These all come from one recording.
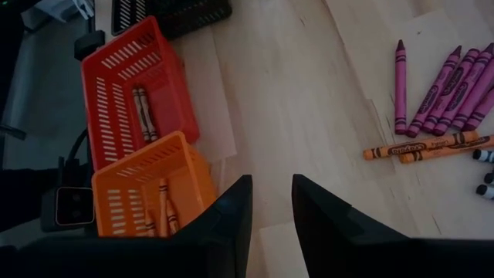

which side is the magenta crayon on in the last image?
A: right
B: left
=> A
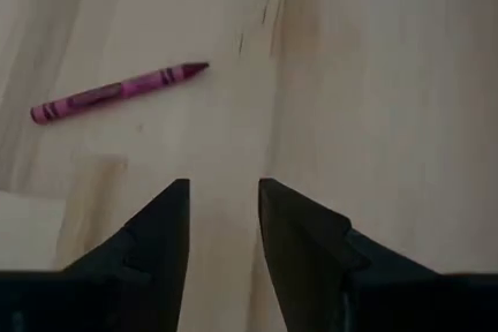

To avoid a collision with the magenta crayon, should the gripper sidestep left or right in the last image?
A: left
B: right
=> B
